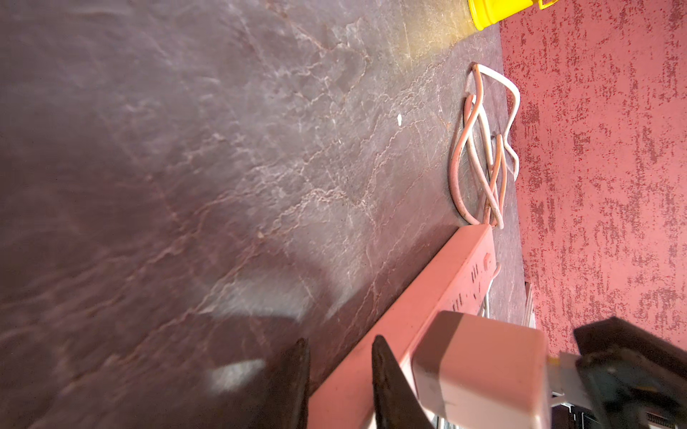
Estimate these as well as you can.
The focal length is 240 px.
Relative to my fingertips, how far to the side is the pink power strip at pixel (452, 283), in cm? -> 6.9 cm to the right.
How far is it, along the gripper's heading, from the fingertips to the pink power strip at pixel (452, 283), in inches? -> 2.1 in.
